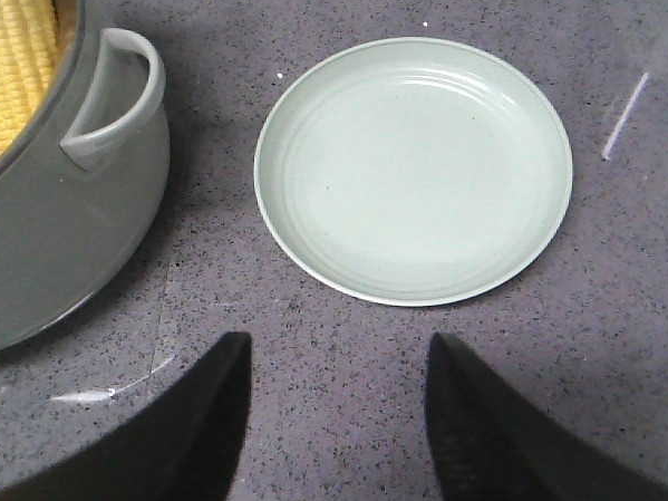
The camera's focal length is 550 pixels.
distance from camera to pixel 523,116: 36.0 cm
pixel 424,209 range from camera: 35.3 cm
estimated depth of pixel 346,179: 36.7 cm
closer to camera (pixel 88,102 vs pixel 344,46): Pixel 88,102
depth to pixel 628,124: 37.4 cm
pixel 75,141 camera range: 25.8 cm
